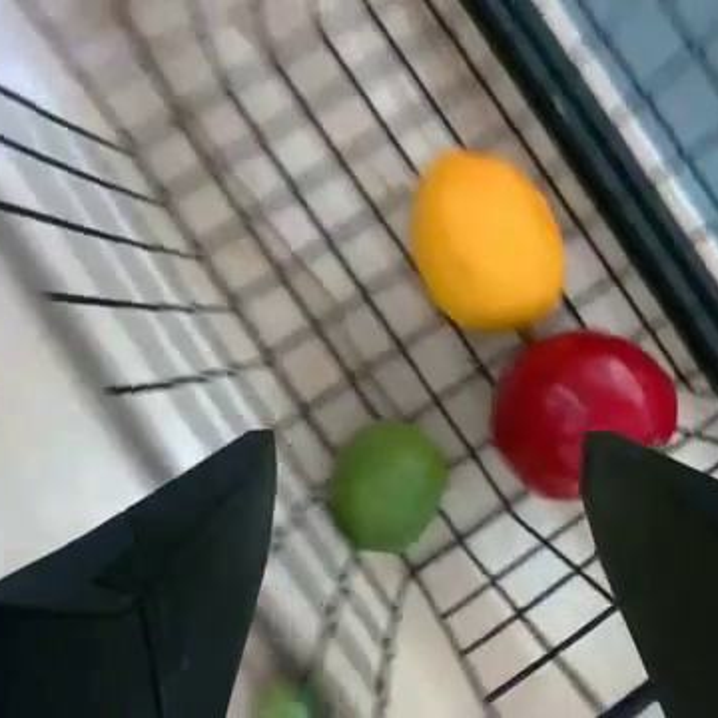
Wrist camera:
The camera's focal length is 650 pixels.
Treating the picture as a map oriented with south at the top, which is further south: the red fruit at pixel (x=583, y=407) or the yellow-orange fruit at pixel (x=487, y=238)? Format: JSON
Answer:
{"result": "the yellow-orange fruit"}
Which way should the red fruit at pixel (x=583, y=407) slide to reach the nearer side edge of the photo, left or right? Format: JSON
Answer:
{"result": "right"}
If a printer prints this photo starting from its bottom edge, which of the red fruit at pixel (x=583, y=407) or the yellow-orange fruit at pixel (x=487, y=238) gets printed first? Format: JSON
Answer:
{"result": "the red fruit"}
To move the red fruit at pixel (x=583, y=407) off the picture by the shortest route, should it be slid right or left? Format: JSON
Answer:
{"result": "right"}
